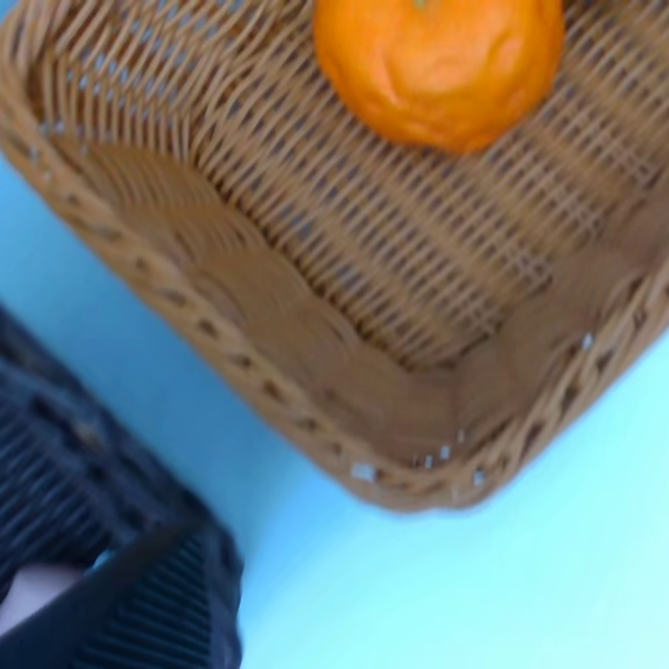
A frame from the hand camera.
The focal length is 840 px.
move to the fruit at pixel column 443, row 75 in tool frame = left: 0 cm, then up: 5 cm, then forward: 14 cm
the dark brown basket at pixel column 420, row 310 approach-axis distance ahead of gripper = 16 cm
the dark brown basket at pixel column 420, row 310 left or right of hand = left
